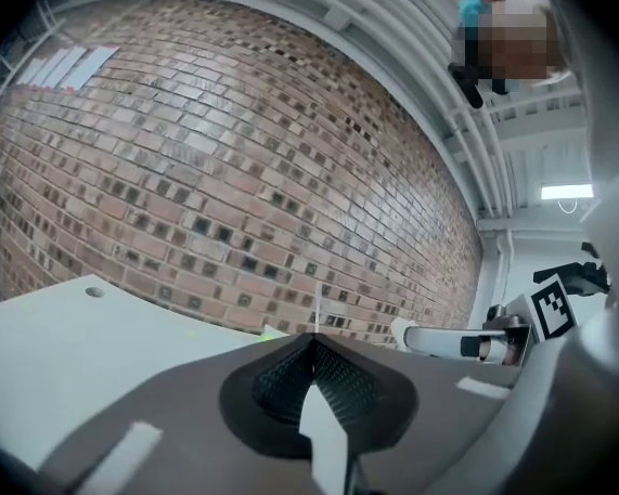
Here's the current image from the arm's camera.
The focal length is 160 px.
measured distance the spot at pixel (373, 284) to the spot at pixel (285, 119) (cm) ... 82.3
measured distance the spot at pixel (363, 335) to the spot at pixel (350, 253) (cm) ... 43.9
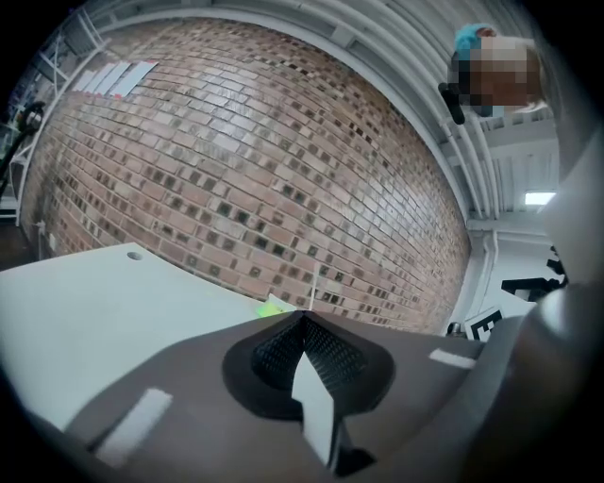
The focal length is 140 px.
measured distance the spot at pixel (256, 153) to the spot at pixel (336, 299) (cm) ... 78.0
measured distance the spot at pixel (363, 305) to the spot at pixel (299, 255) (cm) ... 52.3
